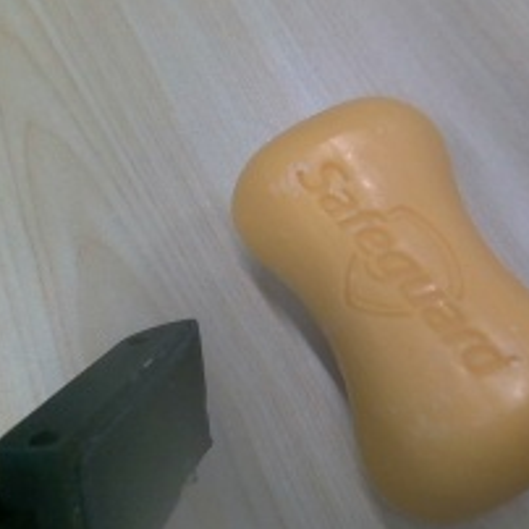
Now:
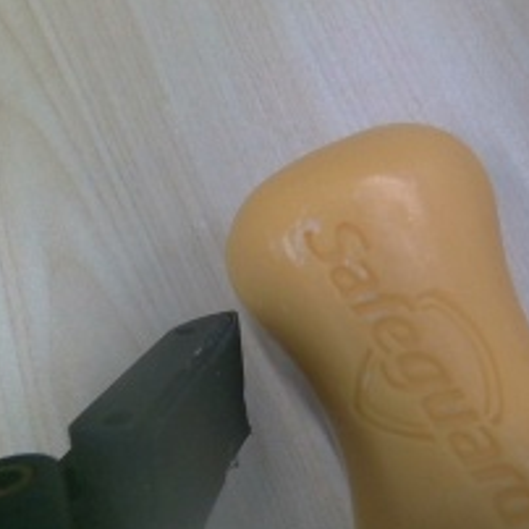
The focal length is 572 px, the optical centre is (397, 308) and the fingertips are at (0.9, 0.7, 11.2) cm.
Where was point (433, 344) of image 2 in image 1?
[404, 245]
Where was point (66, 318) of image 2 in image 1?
[93, 288]
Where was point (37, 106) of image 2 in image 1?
[63, 123]
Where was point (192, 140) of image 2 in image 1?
[196, 138]
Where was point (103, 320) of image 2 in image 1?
[126, 288]
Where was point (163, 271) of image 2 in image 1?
[176, 243]
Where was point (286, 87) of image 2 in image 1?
[272, 92]
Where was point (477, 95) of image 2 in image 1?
[429, 86]
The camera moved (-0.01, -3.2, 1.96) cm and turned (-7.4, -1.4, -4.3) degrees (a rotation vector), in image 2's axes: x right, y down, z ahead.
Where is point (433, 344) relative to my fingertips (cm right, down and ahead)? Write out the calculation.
Match in image 1: (404, 245)
Lens distortion: small
Without the rotation = (404, 245) rotated by (7.4, 1.4, 4.3) degrees = (426, 170)
Disparity in y = 170 - 344 = -174 px
Pixels from centre = 170 - 308 = -138 px
Depth = (focal length * move down - pixels from centre * move ahead) / disparity = (572 * (-3.2) - (-138) * 1.96) / (-174) = (-1830.4 - (-270.48)) / (-174) = -1559.92 / (-174) = 9.0 cm
Right of the camera = (x - centre x) * depth / focal length = (433 - 397) * 9.0 / 572 = 0.6 cm
Down from the camera = (y - centre y) * depth / focal length = (344 - 308) * 9.0 / 572 = 0.6 cm
Offset = (right, down, depth) - fingertips = (0.6, 0.6, 9.0) - (0.9, 0.7, 11.2) = (-0.3, -0.1, -2.2) cm
If I closed now, would that point be between the fingertips? yes
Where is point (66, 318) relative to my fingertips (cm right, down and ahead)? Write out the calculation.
Match in image 1: (93, 288)
Lens distortion: small
Without the rotation = (93, 288) rotated by (7.4, 1.4, 4.3) degrees = (111, 192)
Disparity in y = 192 - 318 = -126 px
Pixels from centre = 192 - 308 = -116 px
Depth = (focal length * move down - pixels from centre * move ahead) / disparity = (572 * (-3.2) - (-116) * 1.96) / (-126) = (-1830.4 - (-227.36)) / (-126) = -1603.04 / (-126) = 12.7 cm
Right of the camera = (x - centre x) * depth / focal length = (66 - 397) * 12.7 / 572 = -7.3 cm
Down from the camera = (y - centre y) * depth / focal length = (318 - 308) * 12.7 / 572 = 0.2 cm
Offset = (right, down, depth) - fingertips = (-7.3, 0.2, 12.7) - (0.9, 0.7, 11.2) = (-8.2, -0.5, 1.5) cm
If I closed now, would that point be between the fingertips? no
